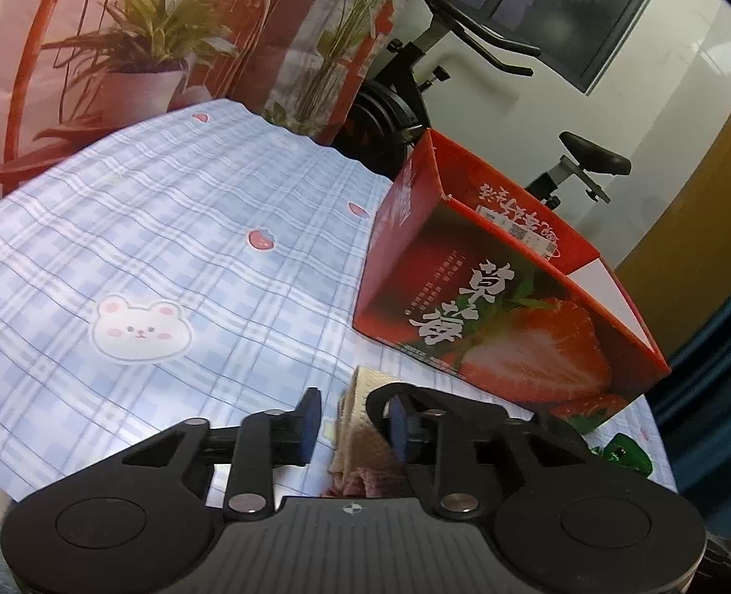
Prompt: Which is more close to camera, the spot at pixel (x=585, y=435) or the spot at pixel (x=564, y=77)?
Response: the spot at pixel (x=585, y=435)

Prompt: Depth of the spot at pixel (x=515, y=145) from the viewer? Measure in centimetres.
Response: 121cm

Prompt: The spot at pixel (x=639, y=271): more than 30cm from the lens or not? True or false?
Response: true

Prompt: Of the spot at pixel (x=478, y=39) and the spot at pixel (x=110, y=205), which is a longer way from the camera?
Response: the spot at pixel (x=478, y=39)

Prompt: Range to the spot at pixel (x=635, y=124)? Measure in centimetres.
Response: 96cm

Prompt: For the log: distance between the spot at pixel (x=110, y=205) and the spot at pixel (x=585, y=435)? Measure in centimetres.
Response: 54cm

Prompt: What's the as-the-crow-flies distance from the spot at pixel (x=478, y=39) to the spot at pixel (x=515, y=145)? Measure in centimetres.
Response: 45cm

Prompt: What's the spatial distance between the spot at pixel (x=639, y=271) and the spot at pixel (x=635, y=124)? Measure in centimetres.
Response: 75cm

